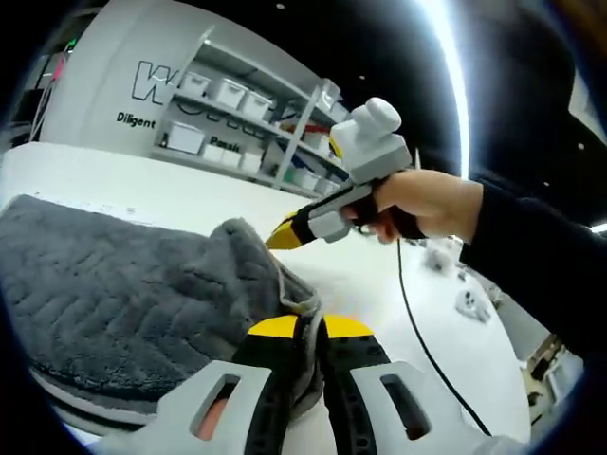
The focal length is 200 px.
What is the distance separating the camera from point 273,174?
2917 millimetres

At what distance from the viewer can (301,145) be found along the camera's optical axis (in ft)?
7.89

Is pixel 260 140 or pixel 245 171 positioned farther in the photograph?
pixel 260 140

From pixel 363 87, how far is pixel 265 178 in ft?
7.66

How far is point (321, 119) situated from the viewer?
8.971ft

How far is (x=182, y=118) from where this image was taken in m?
1.79

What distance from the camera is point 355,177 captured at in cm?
19.9

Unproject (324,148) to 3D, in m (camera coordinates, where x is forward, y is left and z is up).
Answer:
(2.704, -0.256, 1.112)

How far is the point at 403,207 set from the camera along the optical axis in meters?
0.19

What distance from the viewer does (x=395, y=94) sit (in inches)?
100.71

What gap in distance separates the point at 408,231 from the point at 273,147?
113.28 inches

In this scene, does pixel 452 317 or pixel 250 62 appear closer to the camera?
pixel 452 317

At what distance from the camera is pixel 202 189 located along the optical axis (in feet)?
1.62

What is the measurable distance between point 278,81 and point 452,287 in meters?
2.37

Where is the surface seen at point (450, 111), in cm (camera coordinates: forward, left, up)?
(222.1, -233.0, 186.4)

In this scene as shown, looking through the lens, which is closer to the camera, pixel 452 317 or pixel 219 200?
pixel 452 317

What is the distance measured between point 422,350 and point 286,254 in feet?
0.82
